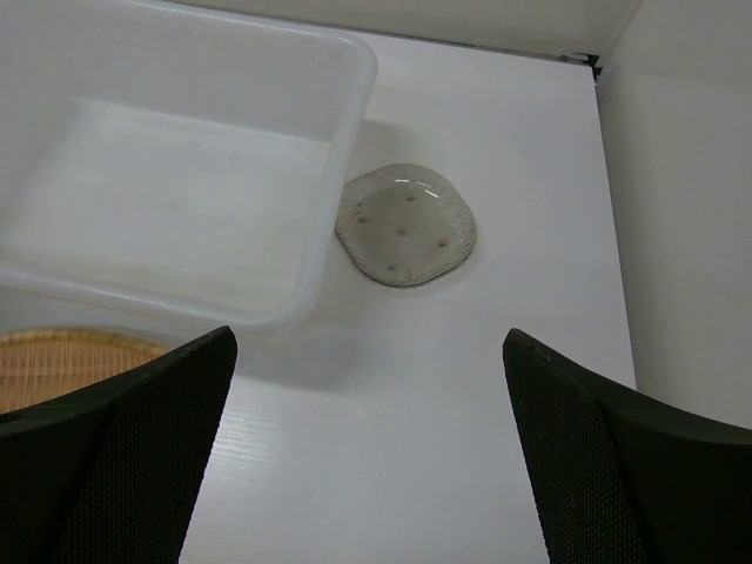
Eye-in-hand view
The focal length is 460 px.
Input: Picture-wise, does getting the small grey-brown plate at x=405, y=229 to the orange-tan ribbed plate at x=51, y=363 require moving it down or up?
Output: Down
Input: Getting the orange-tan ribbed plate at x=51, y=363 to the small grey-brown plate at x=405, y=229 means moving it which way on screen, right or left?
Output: Right
